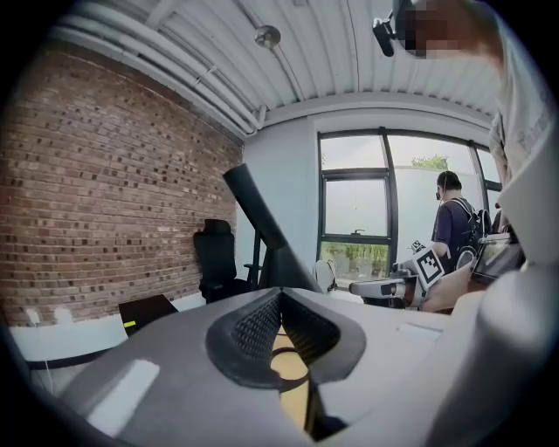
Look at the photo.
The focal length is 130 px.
Say the depth of pixel (309, 237). A rough figure will do. 150 centimetres
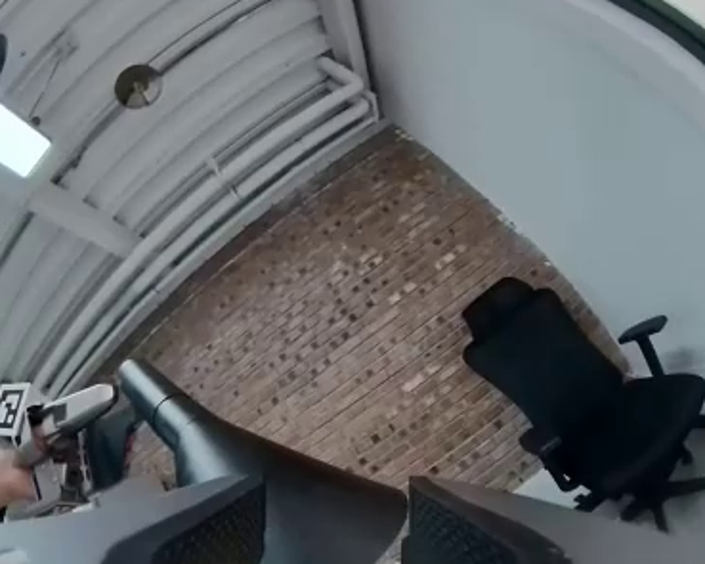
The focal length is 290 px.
Say the depth of pixel (245, 375). A rough figure will do. 154 centimetres
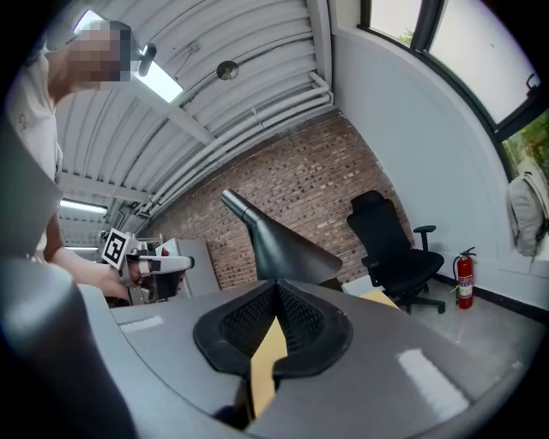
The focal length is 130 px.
Say the depth of pixel (271, 206). A rough figure will do. 165 centimetres
